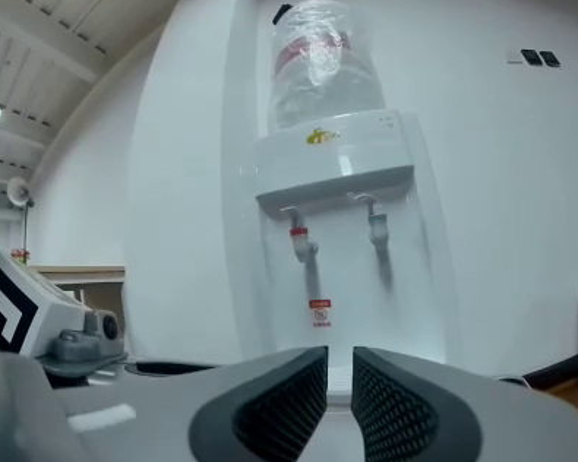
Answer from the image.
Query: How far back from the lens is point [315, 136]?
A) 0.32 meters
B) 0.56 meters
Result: A
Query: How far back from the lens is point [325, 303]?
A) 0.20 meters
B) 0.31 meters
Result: B
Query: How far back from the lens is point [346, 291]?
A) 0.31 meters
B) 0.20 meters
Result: A
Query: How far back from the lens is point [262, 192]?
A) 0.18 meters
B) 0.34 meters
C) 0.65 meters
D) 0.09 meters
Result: B
